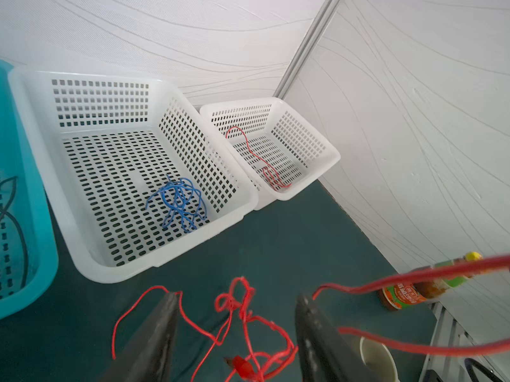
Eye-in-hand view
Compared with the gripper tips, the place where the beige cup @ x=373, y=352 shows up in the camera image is lower.
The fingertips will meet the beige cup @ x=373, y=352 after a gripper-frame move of 23.0 cm to the right, 30.3 cm down and 13.4 cm forward.
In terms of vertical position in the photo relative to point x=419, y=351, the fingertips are further up.
